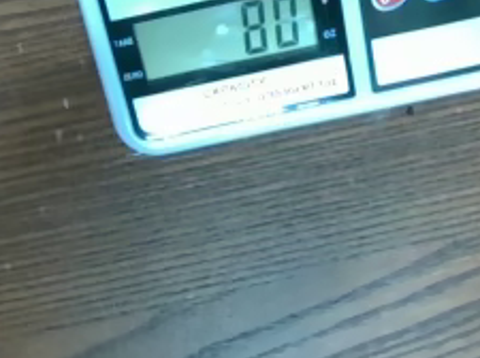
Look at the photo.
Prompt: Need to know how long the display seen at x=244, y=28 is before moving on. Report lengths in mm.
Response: approximately 52mm

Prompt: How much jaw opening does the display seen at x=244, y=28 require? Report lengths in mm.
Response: approximately 18mm

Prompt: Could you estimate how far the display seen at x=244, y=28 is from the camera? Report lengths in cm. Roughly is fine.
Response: approximately 20cm

